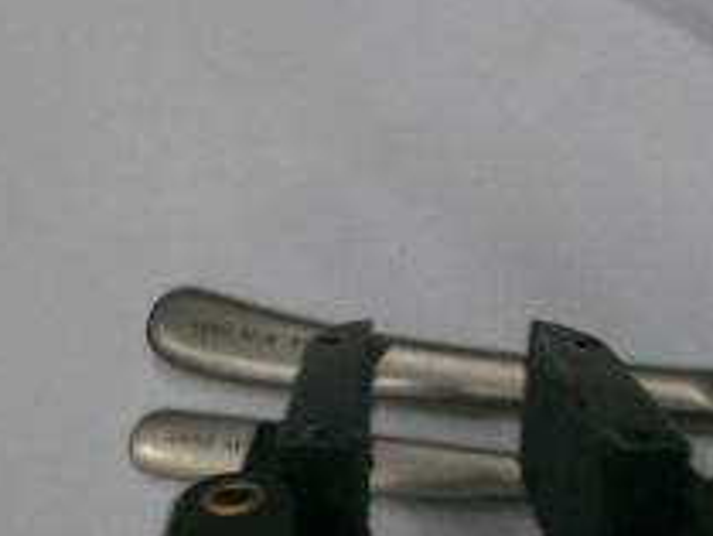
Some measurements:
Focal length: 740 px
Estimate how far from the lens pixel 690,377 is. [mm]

130 millimeters

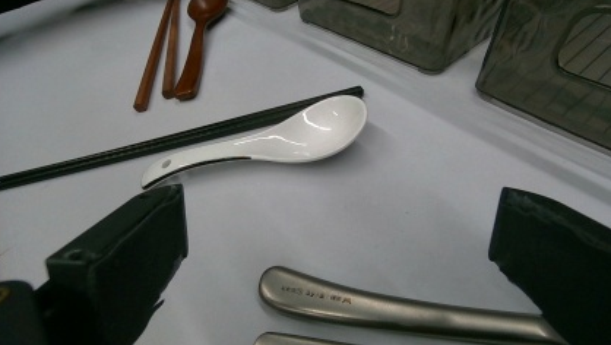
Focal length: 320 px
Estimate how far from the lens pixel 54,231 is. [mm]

172 millimeters

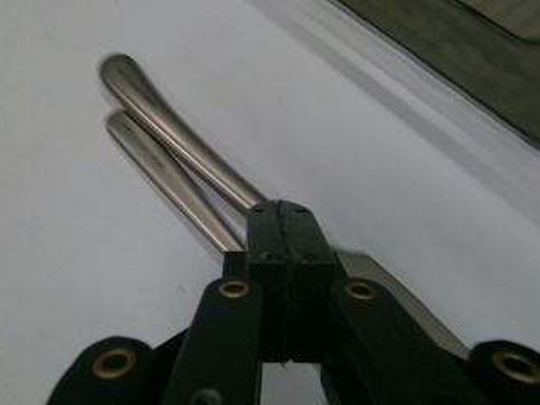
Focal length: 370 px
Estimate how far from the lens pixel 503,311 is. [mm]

127 millimeters

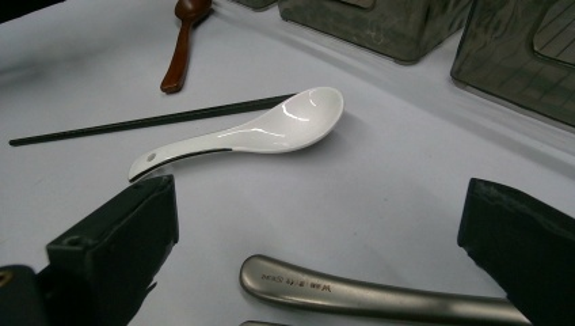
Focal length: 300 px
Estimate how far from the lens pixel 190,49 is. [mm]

274 millimeters

